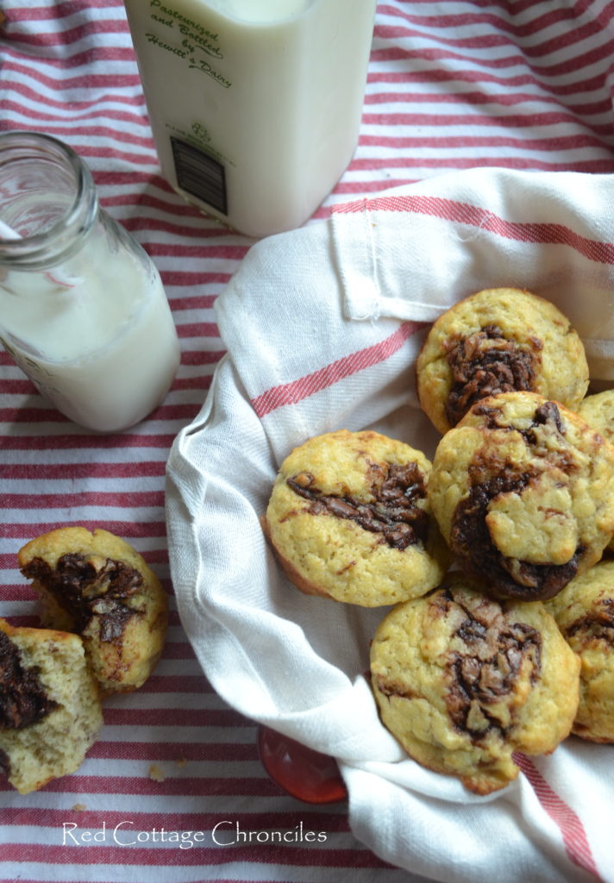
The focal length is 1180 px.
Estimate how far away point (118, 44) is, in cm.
53.1
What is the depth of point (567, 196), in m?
0.445
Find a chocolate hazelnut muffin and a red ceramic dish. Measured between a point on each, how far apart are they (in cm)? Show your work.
Chocolate hazelnut muffin: pixel (473, 683), depth ≈ 39.3 cm
Red ceramic dish: pixel (300, 769), depth ≈ 41.5 cm
Gap in the image plane ≈ 6.7 cm
Depth gap = 41.5 - 39.3 = 2.2 cm
Total distance = sqrt(gap in the image plane^2 + depth gap^2) = sqrt(6.7^2 + 2.2^2) = 7.1 cm
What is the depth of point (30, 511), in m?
0.476
